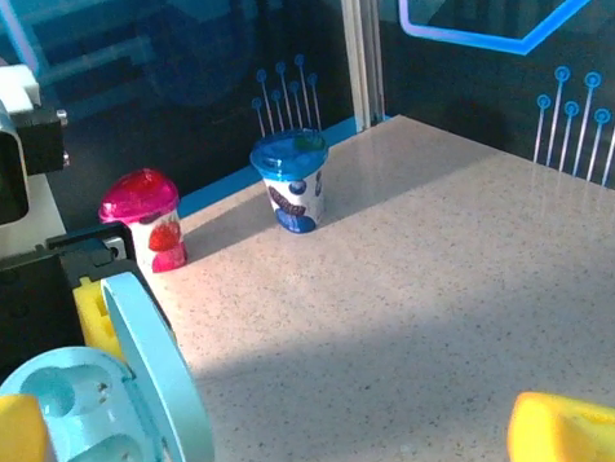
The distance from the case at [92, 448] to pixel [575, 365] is 42.7 cm.
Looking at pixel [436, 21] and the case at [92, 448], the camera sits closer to the case at [92, 448].
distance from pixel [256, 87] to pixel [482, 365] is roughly 53.9 cm
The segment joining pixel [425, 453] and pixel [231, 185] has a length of 51.6 cm.
